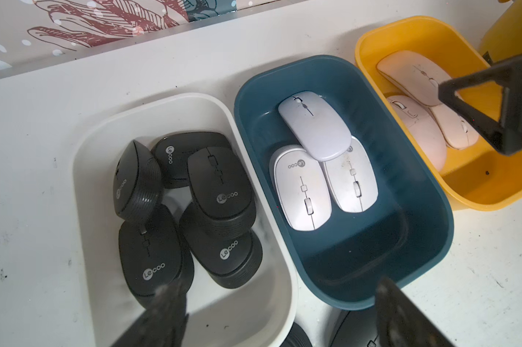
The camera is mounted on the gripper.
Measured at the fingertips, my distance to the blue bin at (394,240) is 238 millimetres.
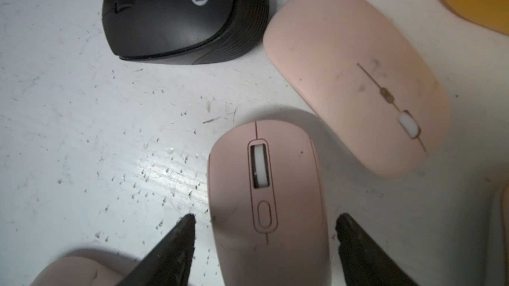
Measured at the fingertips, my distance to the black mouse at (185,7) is 108 millimetres.
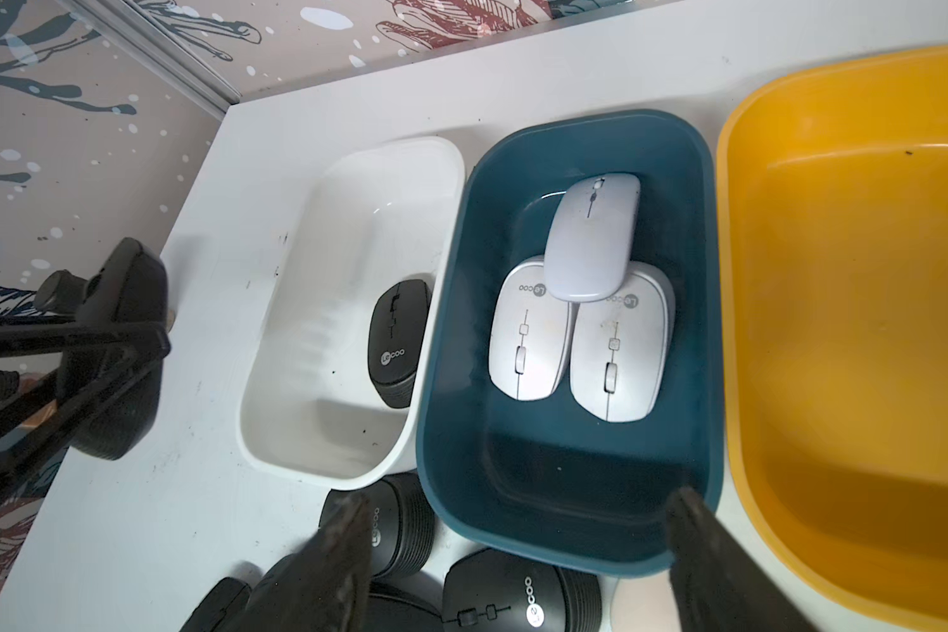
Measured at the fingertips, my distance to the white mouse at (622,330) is 179 millimetres.
